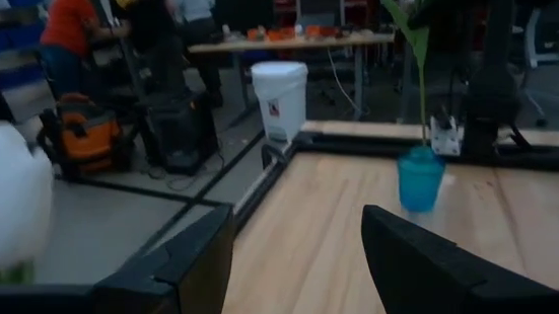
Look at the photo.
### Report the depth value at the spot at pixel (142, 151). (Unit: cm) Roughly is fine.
281 cm

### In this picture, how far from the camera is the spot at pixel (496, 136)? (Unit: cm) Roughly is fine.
61 cm

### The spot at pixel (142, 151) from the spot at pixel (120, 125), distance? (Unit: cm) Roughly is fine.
32 cm

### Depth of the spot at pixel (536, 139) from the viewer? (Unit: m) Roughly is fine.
0.66 m

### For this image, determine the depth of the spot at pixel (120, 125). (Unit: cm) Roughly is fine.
258 cm

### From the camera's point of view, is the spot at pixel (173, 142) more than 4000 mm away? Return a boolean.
false

